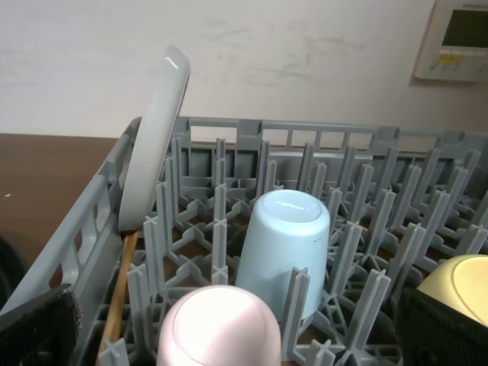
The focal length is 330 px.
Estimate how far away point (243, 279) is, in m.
0.266
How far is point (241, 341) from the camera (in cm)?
15.0
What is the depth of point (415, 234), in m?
0.265
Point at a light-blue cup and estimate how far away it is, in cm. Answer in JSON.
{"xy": [287, 237], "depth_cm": 22.8}
